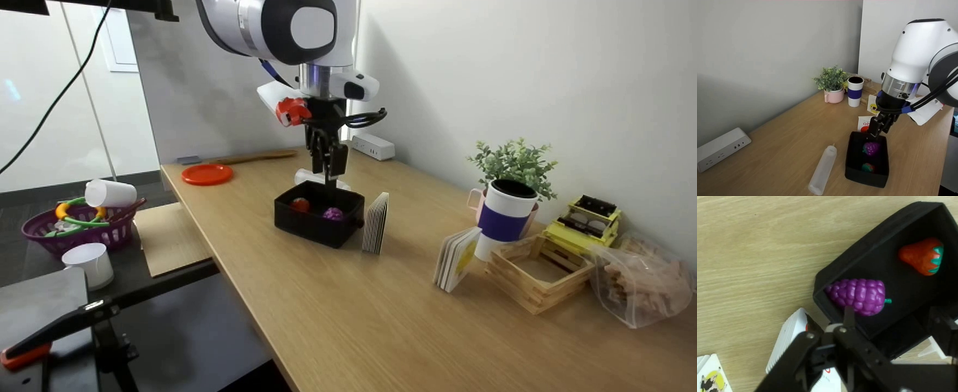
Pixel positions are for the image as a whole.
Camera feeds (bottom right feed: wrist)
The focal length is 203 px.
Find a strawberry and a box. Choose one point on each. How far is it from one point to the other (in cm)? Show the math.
Strawberry: at (922, 257), depth ≈ 23.6 cm
Box: at (879, 240), depth ≈ 20.9 cm
Gap in the image plane ≈ 5.5 cm
Depth gap = 23.6 − 20.9 = 2.7 cm
Straight-line distance = √(gap in the image plane² + depth gap²) = √(5.5² + 2.7²) = 6.1 cm
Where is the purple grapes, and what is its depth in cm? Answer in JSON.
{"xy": [859, 295], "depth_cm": 24.3}
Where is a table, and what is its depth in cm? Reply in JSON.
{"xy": [748, 261], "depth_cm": 25.8}
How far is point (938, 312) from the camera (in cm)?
15.3
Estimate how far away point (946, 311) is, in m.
0.269
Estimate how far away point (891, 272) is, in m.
0.278
